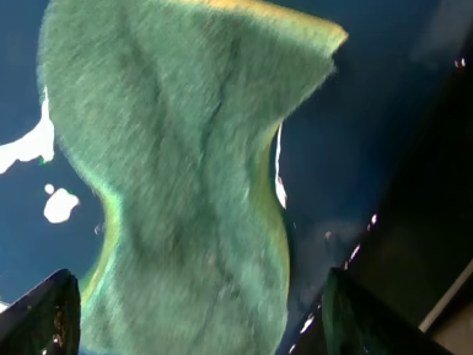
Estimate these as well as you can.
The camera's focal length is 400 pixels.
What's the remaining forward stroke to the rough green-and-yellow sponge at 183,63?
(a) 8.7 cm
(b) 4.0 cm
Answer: (b) 4.0 cm
